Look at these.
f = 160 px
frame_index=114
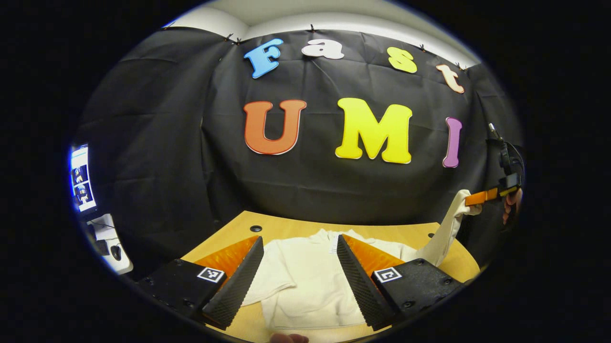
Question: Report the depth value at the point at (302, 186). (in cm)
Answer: 64 centimeters.

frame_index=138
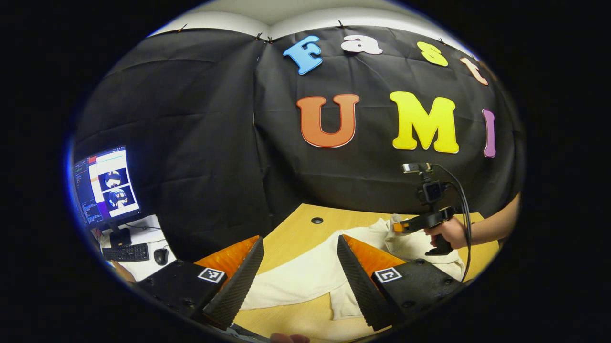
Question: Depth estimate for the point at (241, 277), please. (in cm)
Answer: 7 centimeters.

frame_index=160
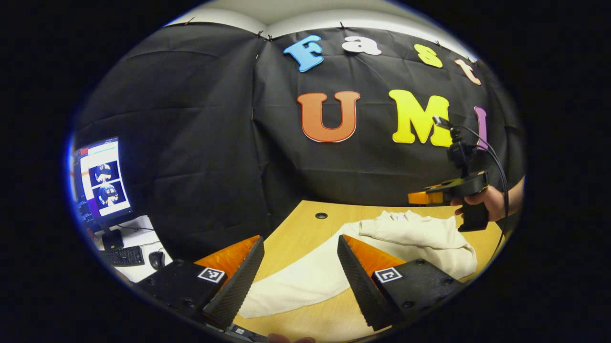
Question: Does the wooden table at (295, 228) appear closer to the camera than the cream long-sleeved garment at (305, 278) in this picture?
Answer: No.

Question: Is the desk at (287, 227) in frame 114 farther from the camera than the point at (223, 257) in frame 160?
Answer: Yes.

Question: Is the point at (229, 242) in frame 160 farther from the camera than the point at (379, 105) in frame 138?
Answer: Yes.

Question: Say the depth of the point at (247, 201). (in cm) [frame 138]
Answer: 77 centimeters.

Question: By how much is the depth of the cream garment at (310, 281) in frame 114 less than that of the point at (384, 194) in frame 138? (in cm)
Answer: 32 centimeters.

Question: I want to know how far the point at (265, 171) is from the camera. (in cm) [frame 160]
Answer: 79 centimeters.

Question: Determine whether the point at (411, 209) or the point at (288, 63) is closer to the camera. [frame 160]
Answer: The point at (411, 209).

